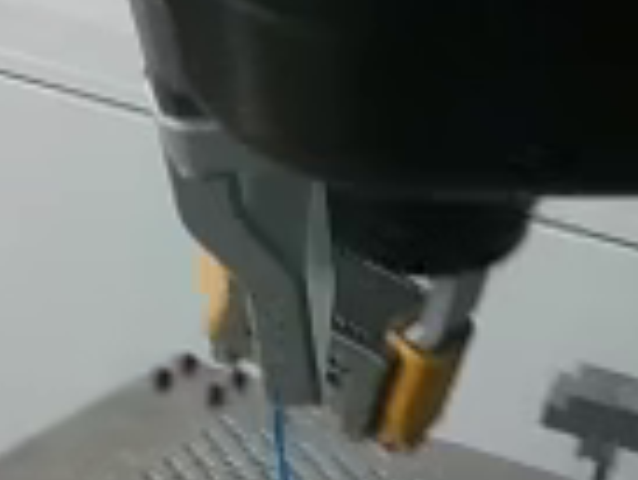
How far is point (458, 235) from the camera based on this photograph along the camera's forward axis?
30.2cm

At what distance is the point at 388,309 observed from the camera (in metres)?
0.331

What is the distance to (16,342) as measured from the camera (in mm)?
1368

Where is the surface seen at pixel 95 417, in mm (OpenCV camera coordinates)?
(-106, 85, 687)

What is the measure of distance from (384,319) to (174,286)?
38.22 inches

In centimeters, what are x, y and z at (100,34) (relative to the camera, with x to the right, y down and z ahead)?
(-22.1, -20.9, 149.1)

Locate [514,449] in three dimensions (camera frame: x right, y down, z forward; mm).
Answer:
(167, 180, 1197)

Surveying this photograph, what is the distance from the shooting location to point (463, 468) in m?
0.705

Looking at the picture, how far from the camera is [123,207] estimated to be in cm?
129.4

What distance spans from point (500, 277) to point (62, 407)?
1.489ft

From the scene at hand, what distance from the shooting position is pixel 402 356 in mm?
330

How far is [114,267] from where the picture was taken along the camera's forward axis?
1311 millimetres

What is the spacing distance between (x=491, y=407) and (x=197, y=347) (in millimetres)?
278

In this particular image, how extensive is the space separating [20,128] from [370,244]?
104.9 cm

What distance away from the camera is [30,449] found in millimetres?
642

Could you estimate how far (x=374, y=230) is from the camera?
0.306 metres
